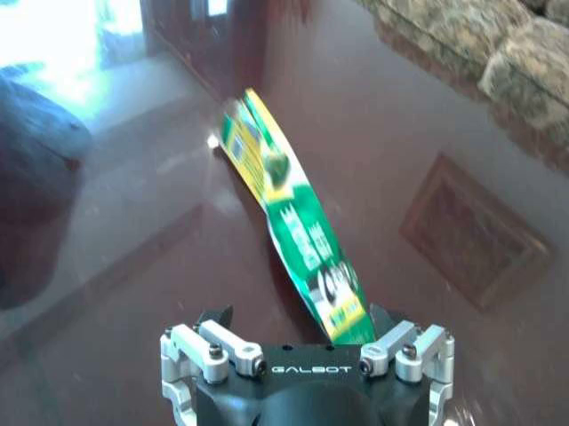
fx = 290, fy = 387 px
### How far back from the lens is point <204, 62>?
Approximately 46.1cm.

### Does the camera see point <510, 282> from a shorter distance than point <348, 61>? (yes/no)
Yes.

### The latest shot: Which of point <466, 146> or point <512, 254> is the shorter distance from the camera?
Point <512, 254>.

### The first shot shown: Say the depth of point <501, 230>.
Approximately 39.2cm.

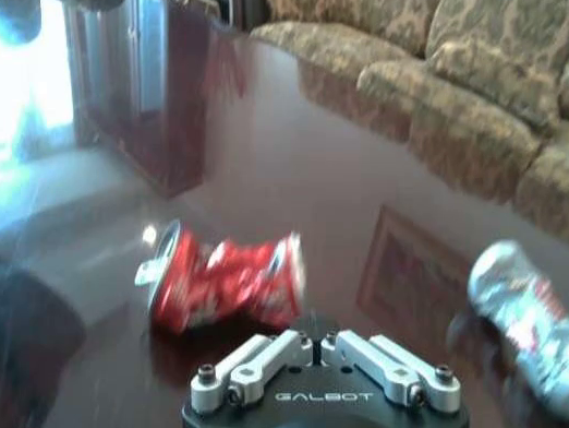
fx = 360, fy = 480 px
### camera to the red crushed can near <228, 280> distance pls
Approximately 26.9cm.

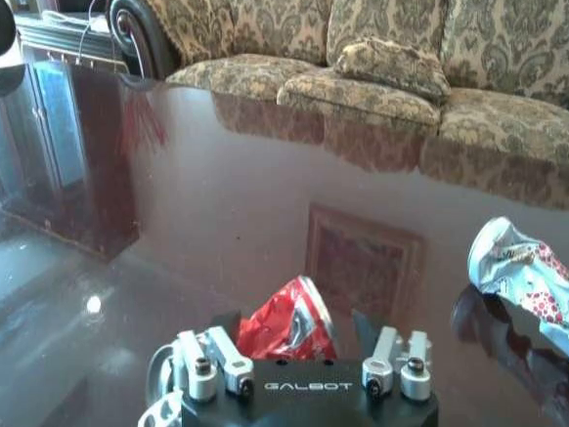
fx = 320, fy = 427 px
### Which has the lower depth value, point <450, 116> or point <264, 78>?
Point <450, 116>.

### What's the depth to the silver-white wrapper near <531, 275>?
Approximately 28.0cm.

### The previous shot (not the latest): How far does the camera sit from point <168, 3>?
Approximately 110.8cm.

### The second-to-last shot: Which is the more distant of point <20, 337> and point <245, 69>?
Point <245, 69>.

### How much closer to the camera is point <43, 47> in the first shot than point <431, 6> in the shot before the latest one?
117.3cm.

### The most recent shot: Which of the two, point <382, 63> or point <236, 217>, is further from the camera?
Point <382, 63>.

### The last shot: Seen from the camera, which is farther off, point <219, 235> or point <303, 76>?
Point <303, 76>.

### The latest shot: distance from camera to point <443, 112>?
Approximately 111.0cm.

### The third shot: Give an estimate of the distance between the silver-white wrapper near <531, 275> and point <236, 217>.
Approximately 30.8cm.

